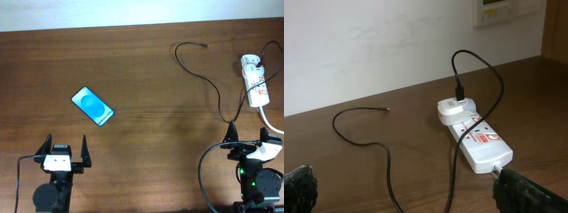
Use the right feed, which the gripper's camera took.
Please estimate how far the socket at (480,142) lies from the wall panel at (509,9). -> 464mm.
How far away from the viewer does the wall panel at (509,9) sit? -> 589mm.
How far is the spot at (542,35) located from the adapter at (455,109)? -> 507mm.
